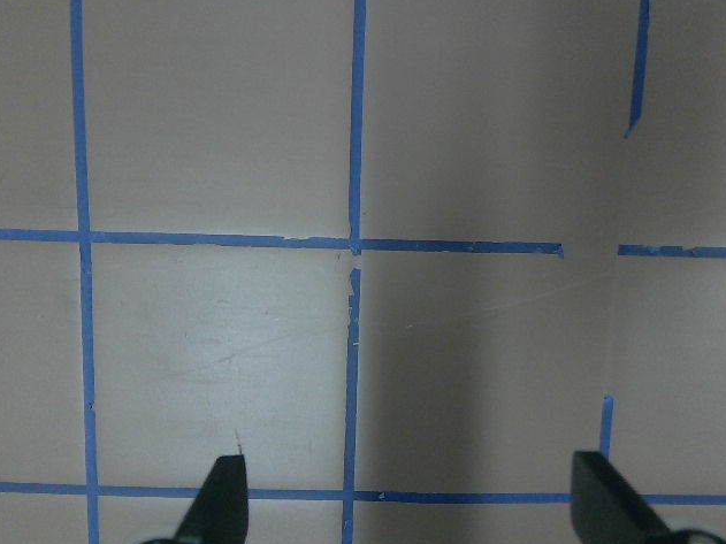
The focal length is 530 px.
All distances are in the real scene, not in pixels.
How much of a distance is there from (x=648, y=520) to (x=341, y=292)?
37.9 cm

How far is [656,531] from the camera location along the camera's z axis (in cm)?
10.9

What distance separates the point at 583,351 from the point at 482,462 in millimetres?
141

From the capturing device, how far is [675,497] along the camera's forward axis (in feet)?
1.667

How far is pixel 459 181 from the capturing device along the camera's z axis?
467mm

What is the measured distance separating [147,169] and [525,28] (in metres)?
0.346

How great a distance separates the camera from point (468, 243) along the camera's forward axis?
474mm

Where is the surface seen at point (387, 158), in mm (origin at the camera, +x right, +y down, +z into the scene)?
(21, -99, 464)

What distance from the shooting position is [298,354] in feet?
1.596

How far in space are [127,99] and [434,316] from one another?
1.074 ft

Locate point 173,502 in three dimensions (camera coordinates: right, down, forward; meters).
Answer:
(-0.179, 0.218, 0.504)

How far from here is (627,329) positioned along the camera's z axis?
0.485 meters

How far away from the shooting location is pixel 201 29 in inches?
17.66

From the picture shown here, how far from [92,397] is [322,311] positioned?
227mm

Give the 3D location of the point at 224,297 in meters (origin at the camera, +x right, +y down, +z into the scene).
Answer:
(-0.124, 0.023, 0.479)

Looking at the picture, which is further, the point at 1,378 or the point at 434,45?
the point at 1,378

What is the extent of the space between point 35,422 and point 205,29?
0.387 meters

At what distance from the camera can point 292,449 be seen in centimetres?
49.8

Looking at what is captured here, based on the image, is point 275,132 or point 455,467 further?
point 455,467

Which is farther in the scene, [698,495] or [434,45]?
[698,495]

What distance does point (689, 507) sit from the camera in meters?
0.510
